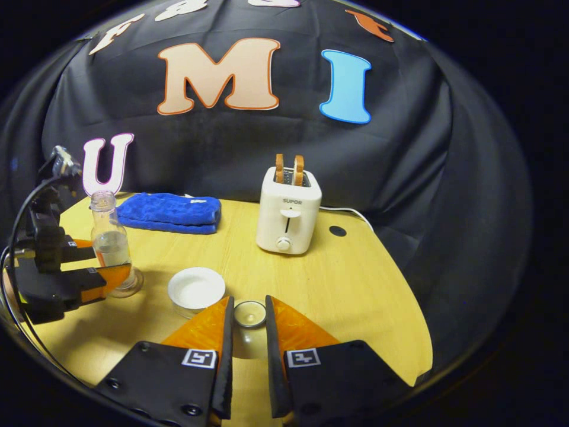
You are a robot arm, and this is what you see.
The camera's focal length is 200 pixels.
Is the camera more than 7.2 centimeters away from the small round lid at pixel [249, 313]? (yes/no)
Yes.

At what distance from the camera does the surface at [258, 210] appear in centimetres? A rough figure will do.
64 centimeters.

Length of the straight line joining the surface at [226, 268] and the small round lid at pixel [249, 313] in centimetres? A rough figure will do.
27 centimeters.

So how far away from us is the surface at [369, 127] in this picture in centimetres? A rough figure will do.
50 centimeters.

